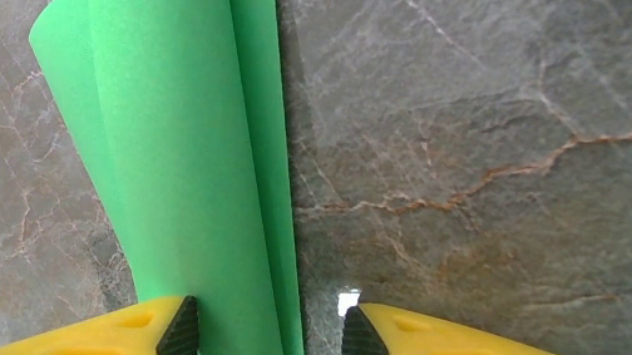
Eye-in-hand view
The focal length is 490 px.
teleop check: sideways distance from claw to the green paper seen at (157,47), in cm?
1.9 cm to the left.

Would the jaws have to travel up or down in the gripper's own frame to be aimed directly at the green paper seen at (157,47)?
Up.

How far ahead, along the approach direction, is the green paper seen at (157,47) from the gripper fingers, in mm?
Around 6 mm.

